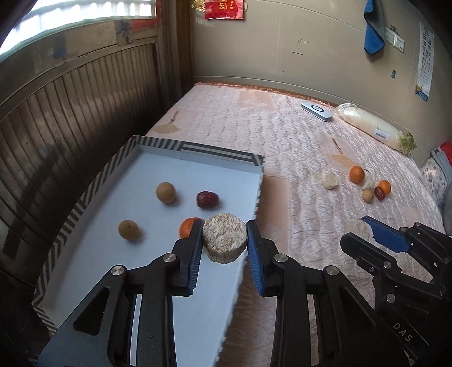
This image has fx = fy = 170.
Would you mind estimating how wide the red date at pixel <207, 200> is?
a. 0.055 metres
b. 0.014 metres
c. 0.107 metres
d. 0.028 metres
d
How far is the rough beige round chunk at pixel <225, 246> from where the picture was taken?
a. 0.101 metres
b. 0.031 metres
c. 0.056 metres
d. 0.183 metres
a
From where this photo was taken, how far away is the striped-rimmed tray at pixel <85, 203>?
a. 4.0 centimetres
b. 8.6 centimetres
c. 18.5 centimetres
c
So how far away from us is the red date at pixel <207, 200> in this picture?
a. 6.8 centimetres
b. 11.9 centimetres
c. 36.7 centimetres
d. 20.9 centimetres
d
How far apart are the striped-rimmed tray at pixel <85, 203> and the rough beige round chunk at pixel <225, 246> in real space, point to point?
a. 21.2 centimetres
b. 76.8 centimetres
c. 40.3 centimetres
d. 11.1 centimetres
a
